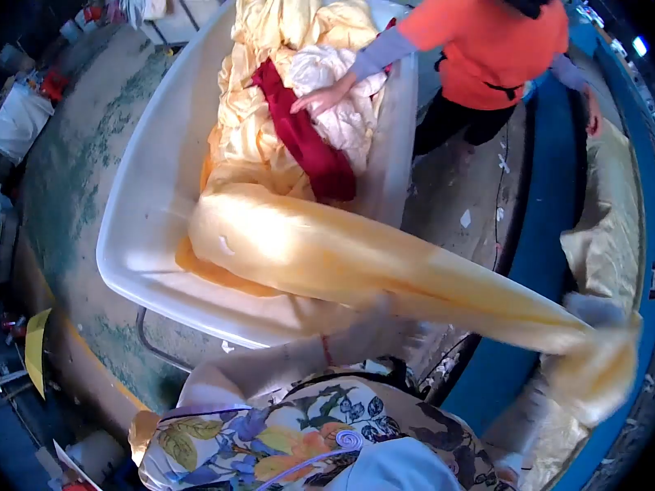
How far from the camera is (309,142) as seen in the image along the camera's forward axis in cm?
67.9

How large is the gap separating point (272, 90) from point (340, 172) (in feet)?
1.445

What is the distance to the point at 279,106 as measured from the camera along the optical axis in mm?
763

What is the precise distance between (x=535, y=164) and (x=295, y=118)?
1.588 metres

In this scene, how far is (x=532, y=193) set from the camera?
1.164 m

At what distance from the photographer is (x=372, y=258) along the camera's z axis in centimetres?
31.8

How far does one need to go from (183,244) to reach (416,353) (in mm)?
1334

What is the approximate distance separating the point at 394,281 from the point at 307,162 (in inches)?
18.52

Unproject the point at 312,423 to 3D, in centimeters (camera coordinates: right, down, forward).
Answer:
(-1.2, 17.6, 20.3)

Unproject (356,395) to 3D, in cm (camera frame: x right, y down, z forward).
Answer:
(3.4, 16.2, 23.7)

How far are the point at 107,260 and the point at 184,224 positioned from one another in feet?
1.168

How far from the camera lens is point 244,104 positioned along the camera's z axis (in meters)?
0.773

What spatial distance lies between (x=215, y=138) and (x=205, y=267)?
1.655ft

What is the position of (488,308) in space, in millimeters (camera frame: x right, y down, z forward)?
(176, 69, 227)

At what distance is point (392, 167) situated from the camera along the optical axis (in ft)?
1.757

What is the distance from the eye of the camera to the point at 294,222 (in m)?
0.402

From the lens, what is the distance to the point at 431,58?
669 mm

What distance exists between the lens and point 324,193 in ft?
2.256
